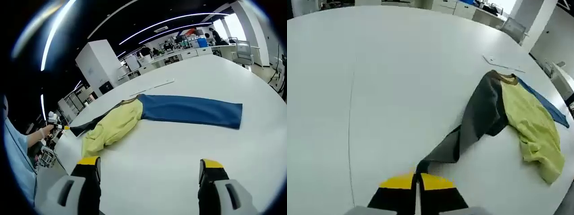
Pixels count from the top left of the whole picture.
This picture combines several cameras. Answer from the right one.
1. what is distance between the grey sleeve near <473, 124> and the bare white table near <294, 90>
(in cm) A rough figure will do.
around 40 centimeters
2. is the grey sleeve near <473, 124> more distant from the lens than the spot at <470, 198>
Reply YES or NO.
YES
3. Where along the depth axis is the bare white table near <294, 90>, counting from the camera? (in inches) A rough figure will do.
around 8 inches
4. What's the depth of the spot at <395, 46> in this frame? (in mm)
around 387 millimeters
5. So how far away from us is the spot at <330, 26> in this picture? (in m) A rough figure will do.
around 0.41 meters
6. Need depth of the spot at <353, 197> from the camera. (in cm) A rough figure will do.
around 14 centimeters
